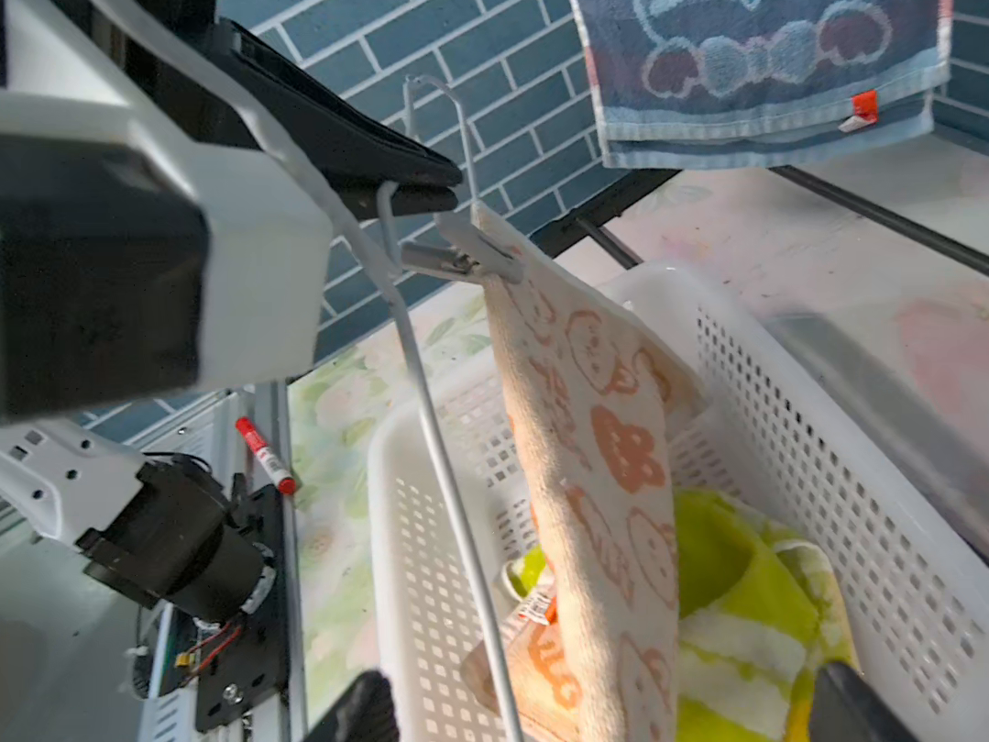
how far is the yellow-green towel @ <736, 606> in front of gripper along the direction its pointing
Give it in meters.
roughly 0.168m
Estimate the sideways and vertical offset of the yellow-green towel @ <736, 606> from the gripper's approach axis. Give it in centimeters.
7.5cm to the right, then 17.2cm down
